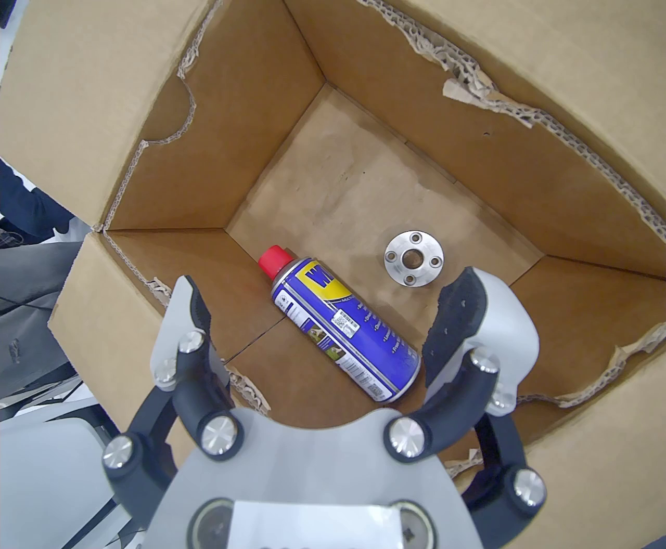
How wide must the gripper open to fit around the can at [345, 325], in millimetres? roughly 63 mm
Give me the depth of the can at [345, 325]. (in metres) roughly 0.238 m
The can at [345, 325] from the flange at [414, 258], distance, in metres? roughly 0.097 m
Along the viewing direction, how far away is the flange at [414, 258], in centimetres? roughly 25.0 cm
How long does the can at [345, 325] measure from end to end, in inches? roughly 7.8 in
